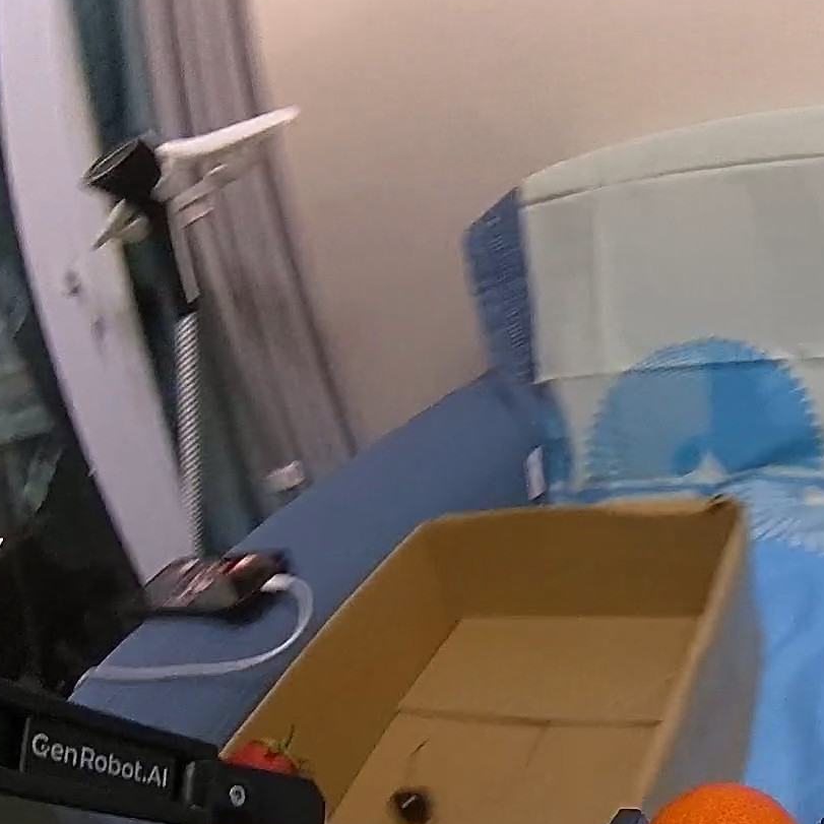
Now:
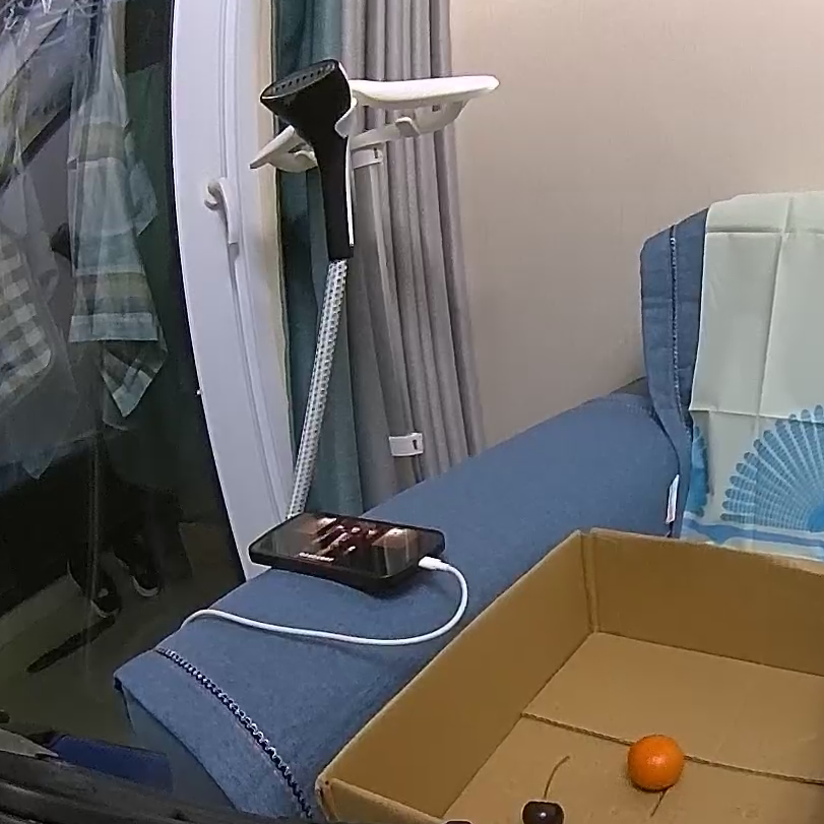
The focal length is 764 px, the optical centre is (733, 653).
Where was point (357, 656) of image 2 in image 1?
[216, 685]
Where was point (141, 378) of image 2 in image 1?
[45, 469]
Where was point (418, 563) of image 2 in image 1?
[265, 584]
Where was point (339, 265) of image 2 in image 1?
[187, 320]
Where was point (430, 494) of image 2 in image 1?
[289, 517]
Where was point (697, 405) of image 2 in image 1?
[543, 376]
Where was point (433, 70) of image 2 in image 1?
[249, 108]
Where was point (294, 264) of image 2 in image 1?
[155, 327]
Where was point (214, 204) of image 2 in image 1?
[72, 290]
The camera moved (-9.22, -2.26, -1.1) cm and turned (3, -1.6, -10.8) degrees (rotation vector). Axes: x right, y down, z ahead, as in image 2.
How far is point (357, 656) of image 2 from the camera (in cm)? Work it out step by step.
Match in image 1: (216, 685)
Lens distortion: too large to triangulate
Depth ≈ 44.3 cm
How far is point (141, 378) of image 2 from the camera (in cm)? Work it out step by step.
Match in image 1: (45, 469)
Lens distortion: too large to triangulate
Depth ≈ 107.7 cm
